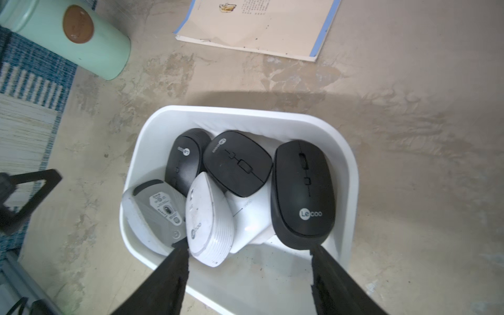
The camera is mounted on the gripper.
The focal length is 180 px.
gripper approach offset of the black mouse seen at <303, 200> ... 0.065m
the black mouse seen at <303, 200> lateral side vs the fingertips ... right
